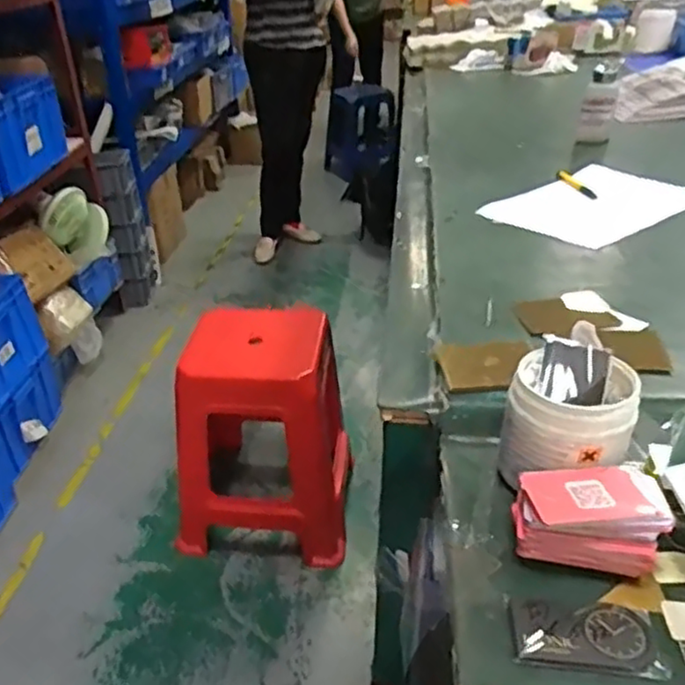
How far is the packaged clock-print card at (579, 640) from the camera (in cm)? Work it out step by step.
Edges: (510, 626), (655, 644)
Actual size ≈ 10.0 cm
Size in pixels = sqrt((655 - 510)^2 + (644 - 626)^2) = 146 px
Focal length ≈ 660 px
Depth = focal length * actual size / size in pixels = 660 * 10.0 / 146 = 45.2 cm
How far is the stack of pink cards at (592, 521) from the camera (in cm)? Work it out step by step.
Edges: (512, 521), (674, 521)
Actual size ≈ 12.4 cm
Size in pixels = 674 - 512 = 162 px
Depth = focal length * actual size / size in pixels = 660 * 12.4 / 162 = 50.5 cm
